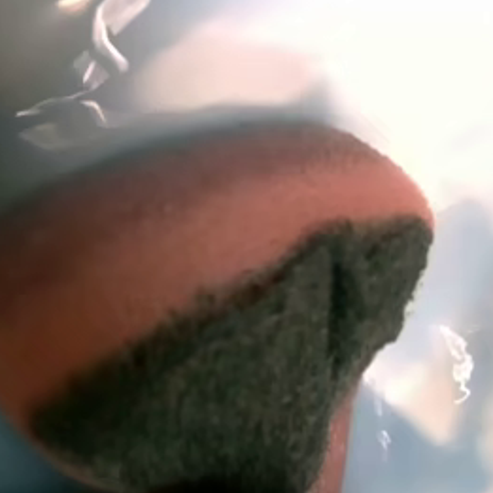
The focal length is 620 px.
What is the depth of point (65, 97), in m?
0.075
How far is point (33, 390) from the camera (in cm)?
7.7
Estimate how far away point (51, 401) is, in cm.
7.7
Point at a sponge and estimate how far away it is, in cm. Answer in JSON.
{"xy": [170, 308], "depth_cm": 7.8}
